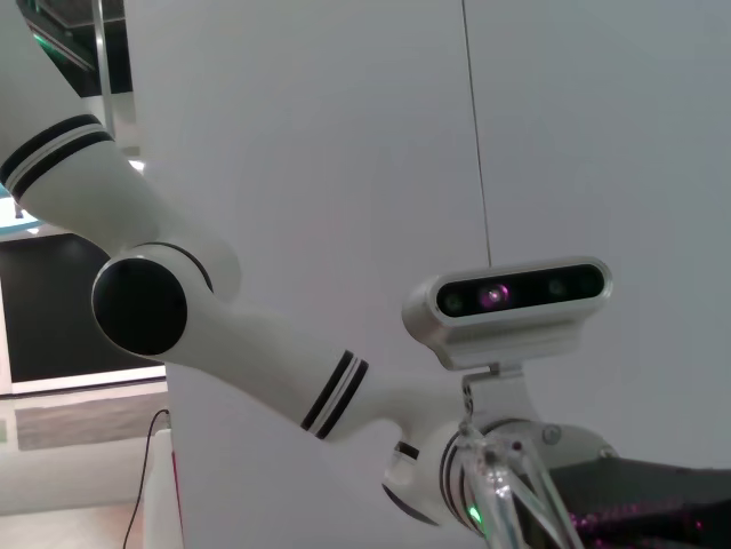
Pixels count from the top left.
what is distance between the surface at (x=165, y=73) and the surface at (x=87, y=345)
3193 millimetres
Check: the surface at (x=668, y=236) nearer than 1000 millimetres to camera? Answer yes or no.
Yes
From this vantage point, how far off is the surface at (x=87, y=345)?
3610 millimetres
In the actual world, the surface at (x=375, y=313) is how far from the surface at (x=460, y=217)?
133 millimetres
